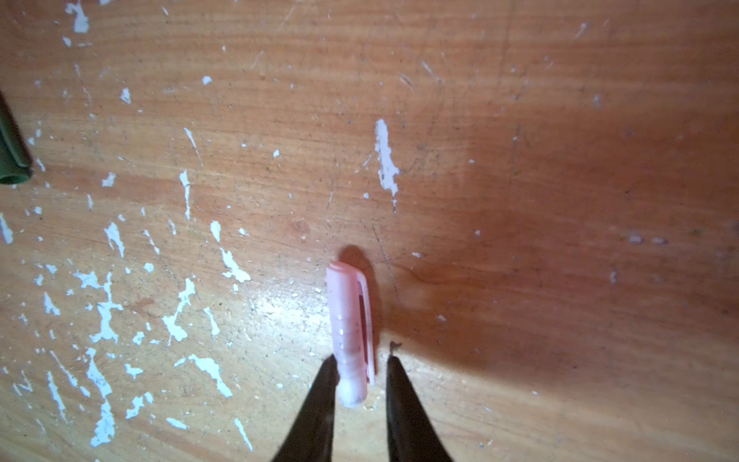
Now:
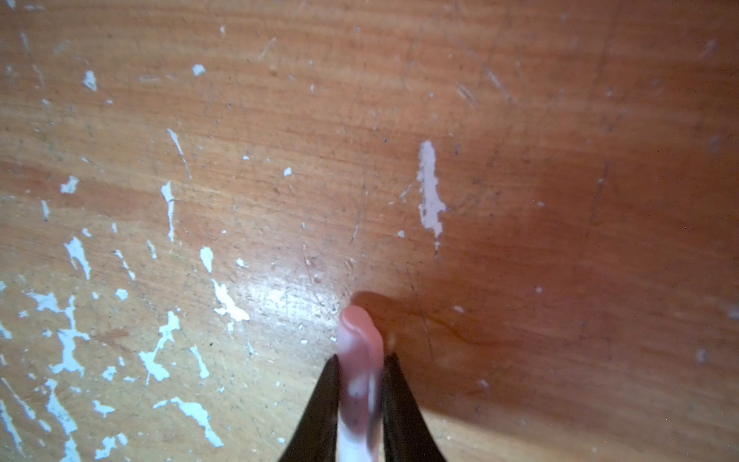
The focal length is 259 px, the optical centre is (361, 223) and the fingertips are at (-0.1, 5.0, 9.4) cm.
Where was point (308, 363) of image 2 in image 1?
[298, 313]
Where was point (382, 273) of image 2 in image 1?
[353, 230]
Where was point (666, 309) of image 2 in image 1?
[579, 239]
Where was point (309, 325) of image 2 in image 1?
[298, 280]
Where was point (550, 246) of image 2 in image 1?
[482, 195]
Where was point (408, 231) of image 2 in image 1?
[371, 193]
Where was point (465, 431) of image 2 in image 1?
[430, 362]
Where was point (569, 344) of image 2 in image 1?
[506, 277]
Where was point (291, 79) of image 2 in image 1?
[275, 81]
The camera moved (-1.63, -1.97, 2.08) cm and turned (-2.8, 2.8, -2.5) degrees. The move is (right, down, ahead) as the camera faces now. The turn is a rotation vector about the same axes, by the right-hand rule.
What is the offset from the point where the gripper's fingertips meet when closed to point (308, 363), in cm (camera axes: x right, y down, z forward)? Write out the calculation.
Same point in image 1: (298, 313)
Lens distortion: small
With the camera's turn undone = (298, 313) rotated by (2.8, -2.8, 2.5) degrees = (282, 297)
Parallax in y = 297 − 363 = -66 px
Pixels from centre = 297 − 223 = 74 px
Depth = (focal length × move down − pixels from centre × move ahead) / parallax = (259 × (-1.97) − 74 × 2.08) / (-66) = (-510.23 − 153.92) / (-66) = -664.15 / (-66) = 10.1 cm
Right of the camera ≈ -2.1 cm
Down from the camera ≈ 5.1 cm
Offset = (right, down, depth) − fingertips = (-2.1, 5.1, 10.1) − (-0.1, 5.0, 9.4) = (-2.0, 0.1, 0.7) cm
If I closed now, would that point be between the fingertips? maybe
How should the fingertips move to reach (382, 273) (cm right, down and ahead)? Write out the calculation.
Same point in image 1: (353, 230)
Lens distortion: small
With the camera's turn undone = (353, 230) rotated by (2.8, -2.8, 2.5) degrees = (340, 217)
Parallax in y = 217 − 273 = -56 px
Pixels from centre = 217 − 223 = -6 px
Depth = (focal length × move down − pixels from centre × move ahead) / parallax = (259 × (-1.97) − (-6) × 2.08) / (-56) = (-510.23 − (-12.48)) / (-56) = -497.75 / (-56) = 8.9 cm
Right of the camera = (x − centre x) × depth / focal length = (382 − 361) × 8.9 / 259 = 0.7 cm
Down from the camera = (y − centre y) × depth / focal length = (273 − 223) × 8.9 / 259 = 1.7 cm
Offset = (right, down, depth) − fingertips = (0.7, 1.7, 8.9) − (-0.1, 5.0, 9.4) = (0.8, -3.3, -0.5) cm
If I closed now, would that point be between the fingertips? no
